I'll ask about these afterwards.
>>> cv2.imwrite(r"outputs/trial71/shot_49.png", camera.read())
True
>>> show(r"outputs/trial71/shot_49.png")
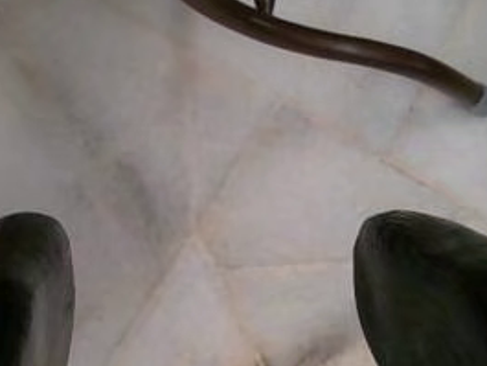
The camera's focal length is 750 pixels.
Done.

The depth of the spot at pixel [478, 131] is 69.7 cm.
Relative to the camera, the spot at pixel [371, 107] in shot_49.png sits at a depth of 69.8 cm.
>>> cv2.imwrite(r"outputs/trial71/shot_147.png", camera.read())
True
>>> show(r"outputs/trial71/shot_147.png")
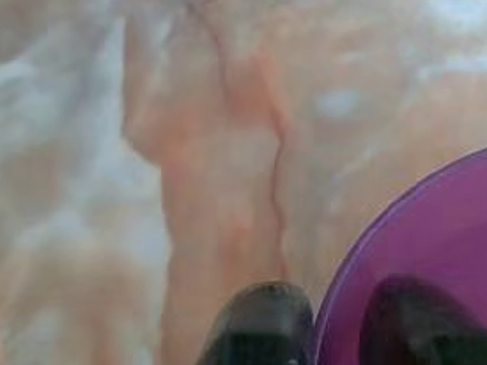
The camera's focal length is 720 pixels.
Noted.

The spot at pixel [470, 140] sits 19.1 cm from the camera.
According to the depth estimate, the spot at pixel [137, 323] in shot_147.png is 19.1 cm from the camera.
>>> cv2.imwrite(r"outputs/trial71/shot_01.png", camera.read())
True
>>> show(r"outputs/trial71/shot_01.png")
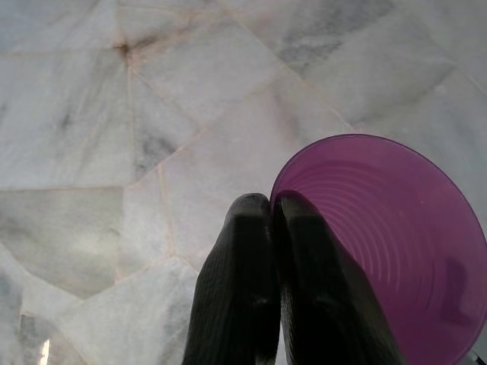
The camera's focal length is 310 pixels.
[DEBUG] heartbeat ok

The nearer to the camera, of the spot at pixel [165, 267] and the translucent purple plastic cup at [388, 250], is the translucent purple plastic cup at [388, 250].
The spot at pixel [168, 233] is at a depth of 70.6 cm.
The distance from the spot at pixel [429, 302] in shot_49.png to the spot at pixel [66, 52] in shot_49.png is 66.7 cm.
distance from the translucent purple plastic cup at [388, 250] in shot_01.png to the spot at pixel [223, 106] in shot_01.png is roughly 62.7 cm
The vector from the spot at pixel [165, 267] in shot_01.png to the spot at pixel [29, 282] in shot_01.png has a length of 33.4 cm.
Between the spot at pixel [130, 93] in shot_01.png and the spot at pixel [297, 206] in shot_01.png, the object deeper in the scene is the spot at pixel [130, 93] in shot_01.png.
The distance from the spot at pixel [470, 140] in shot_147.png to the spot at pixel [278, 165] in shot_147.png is 5.2 cm.
